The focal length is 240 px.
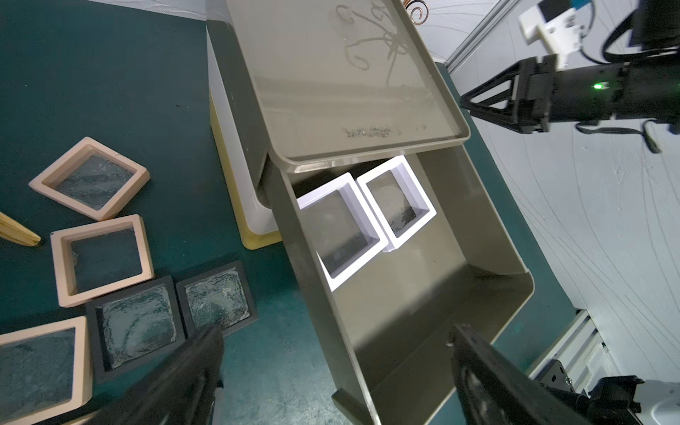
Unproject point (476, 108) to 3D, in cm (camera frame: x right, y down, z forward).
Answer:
(18.6, -12.5, 31.8)

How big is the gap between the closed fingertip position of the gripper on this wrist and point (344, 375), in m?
0.074

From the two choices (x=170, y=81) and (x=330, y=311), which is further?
(x=170, y=81)

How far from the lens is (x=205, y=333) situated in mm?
89

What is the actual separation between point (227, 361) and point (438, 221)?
274 mm

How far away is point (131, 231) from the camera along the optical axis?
0.265 m

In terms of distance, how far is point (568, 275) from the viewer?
59.3 centimetres

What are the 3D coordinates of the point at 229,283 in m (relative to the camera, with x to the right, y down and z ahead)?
(-0.127, 0.084, 0.281)

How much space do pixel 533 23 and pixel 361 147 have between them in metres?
0.289

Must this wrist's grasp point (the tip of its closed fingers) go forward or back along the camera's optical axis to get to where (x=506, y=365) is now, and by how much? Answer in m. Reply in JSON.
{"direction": "back", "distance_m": 0.024}

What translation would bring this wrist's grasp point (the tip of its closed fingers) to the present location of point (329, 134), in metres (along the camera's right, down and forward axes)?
(-0.005, -0.097, 0.068)

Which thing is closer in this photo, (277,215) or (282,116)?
(282,116)

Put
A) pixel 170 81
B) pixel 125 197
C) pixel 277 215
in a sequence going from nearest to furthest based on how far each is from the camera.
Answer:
pixel 277 215 → pixel 125 197 → pixel 170 81

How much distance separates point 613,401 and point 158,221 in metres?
0.631

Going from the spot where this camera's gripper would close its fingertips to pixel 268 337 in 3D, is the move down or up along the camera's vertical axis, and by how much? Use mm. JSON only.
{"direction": "down", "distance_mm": 95}

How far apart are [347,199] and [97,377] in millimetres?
268

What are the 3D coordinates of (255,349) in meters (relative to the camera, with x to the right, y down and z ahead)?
(-0.094, 0.154, 0.275)

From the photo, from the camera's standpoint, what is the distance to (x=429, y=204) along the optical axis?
0.799 feet

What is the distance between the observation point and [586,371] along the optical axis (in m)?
0.510

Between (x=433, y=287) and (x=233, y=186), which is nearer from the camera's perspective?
(x=433, y=287)

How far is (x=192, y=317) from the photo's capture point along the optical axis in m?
0.255

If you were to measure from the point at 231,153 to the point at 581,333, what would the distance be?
801mm

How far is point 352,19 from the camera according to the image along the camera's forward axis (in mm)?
221

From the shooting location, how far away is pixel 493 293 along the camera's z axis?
0.773ft

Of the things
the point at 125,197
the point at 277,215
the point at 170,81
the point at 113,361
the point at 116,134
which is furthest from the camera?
the point at 170,81

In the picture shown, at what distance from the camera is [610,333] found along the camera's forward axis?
549 millimetres

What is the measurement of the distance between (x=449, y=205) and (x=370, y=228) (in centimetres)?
10.9
